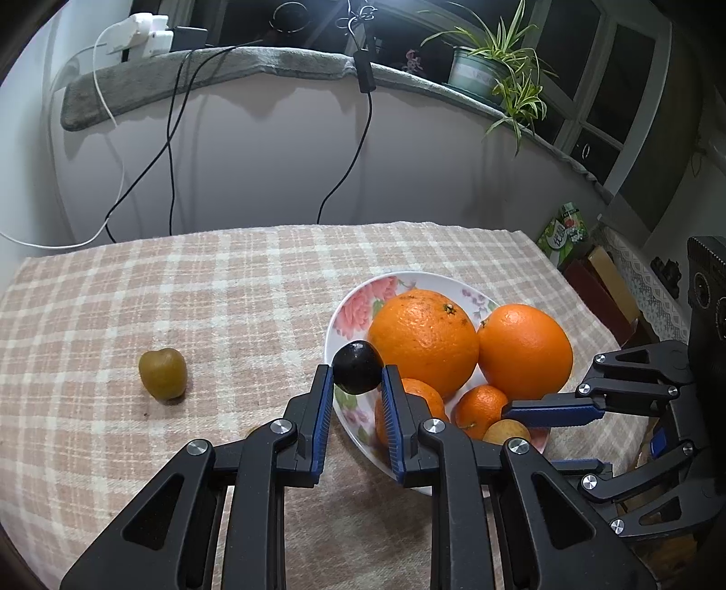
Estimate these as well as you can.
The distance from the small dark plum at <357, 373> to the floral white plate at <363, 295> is 3.6 inches.
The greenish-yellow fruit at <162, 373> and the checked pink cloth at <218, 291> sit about 3.6 inches from each other.
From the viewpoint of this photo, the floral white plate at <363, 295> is 7.9 inches away.
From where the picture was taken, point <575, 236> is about 24.4 inches away.
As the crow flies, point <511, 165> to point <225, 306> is 24.4 inches.
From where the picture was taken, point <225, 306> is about 7.9 inches away.
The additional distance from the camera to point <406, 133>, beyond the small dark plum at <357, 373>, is 10.9 inches.
